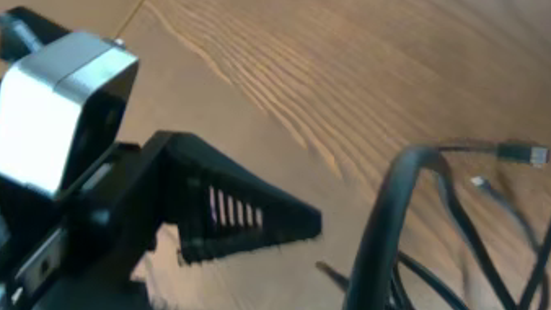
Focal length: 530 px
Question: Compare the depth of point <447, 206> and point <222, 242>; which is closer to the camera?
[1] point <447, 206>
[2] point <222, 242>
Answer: 2

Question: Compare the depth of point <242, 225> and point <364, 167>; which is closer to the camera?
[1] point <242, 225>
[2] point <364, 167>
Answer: 1

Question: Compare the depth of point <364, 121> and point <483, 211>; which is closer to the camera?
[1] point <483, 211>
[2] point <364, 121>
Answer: 1

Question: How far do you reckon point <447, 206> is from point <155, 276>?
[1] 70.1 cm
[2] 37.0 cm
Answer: 2

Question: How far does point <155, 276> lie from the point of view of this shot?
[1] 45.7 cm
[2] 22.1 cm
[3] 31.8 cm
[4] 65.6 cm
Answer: 4

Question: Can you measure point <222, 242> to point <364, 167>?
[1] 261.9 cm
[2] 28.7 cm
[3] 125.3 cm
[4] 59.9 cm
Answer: 2

